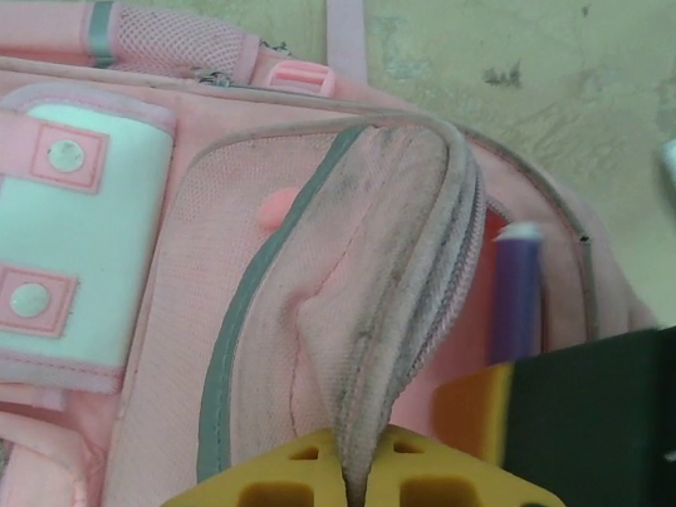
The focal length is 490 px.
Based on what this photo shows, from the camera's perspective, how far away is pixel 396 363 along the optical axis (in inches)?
3.08

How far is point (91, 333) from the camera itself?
19.9 cm

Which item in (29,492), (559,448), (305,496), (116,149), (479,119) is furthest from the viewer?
(479,119)

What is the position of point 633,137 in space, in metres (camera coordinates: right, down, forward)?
(0.218, -0.086, 0.355)

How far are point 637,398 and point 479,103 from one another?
281 millimetres

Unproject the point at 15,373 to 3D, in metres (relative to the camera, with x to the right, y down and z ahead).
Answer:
(-0.124, 0.046, 0.188)

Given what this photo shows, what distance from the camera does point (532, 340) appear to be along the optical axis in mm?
173

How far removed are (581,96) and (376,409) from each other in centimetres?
36.0

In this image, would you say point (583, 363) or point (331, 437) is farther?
point (583, 363)

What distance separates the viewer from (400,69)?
343mm

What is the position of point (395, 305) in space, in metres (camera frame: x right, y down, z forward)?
(0.009, 0.009, 0.081)

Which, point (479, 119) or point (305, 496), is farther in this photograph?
point (479, 119)

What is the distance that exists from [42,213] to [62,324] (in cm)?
4.5

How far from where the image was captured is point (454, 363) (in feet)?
0.587

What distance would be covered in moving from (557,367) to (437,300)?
2.08 inches

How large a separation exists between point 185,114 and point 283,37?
0.472 feet

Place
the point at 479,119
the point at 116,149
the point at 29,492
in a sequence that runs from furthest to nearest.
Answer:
the point at 479,119 > the point at 116,149 > the point at 29,492

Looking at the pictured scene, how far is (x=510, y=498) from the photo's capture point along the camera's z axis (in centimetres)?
6.3

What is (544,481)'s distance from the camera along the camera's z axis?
111 mm

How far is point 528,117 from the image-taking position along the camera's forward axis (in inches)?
13.65

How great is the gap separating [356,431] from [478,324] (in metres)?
0.118

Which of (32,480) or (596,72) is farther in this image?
(596,72)

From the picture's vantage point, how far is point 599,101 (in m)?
0.360
